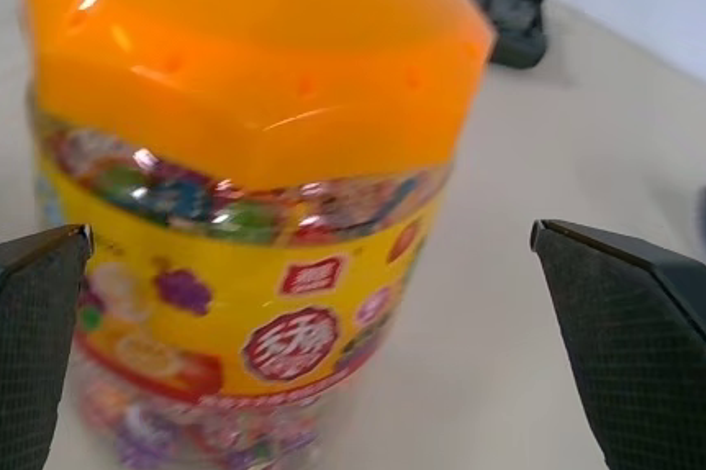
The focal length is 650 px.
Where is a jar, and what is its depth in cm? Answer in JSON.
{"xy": [249, 179], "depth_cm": 14.6}
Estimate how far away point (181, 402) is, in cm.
20.0
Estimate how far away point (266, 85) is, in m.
0.14
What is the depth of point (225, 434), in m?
0.22
